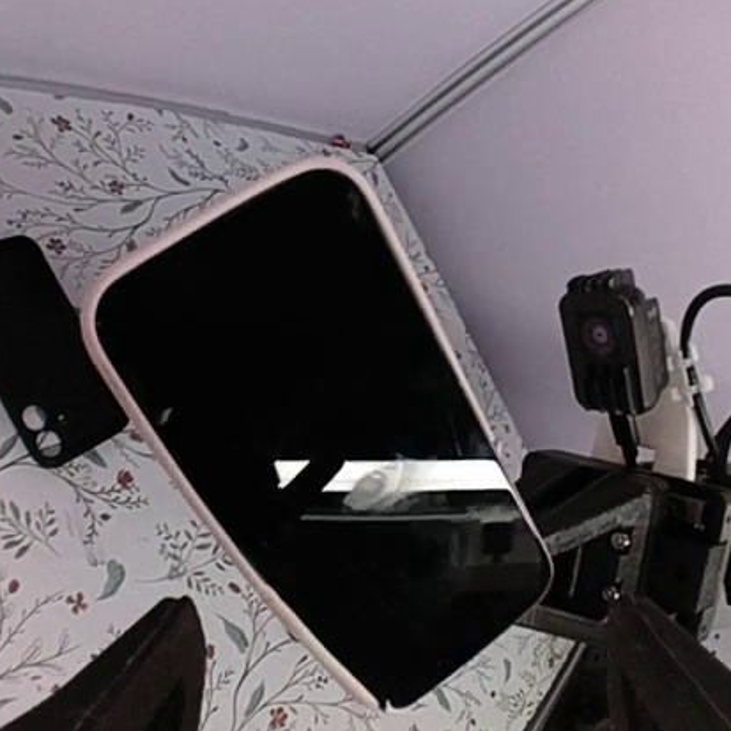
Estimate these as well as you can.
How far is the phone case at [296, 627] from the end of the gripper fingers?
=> About 0.061 m.
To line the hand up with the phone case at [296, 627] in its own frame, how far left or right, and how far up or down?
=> 0.028 m to the left / 0.043 m down.
